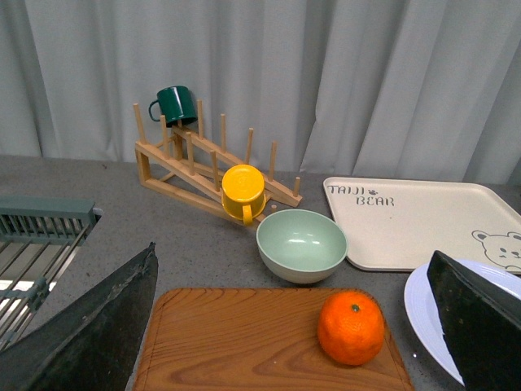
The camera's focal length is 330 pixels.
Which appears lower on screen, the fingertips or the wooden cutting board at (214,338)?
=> The wooden cutting board at (214,338).
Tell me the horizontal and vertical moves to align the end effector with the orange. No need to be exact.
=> 9 cm to the right, 22 cm down.
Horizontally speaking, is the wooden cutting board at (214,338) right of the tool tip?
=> No.
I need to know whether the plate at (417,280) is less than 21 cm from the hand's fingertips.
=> No.
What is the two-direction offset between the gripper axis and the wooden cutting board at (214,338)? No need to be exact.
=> 6 cm to the left, 27 cm down.
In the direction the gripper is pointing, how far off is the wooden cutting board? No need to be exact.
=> 18 cm.
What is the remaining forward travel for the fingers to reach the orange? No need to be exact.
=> 15 cm.
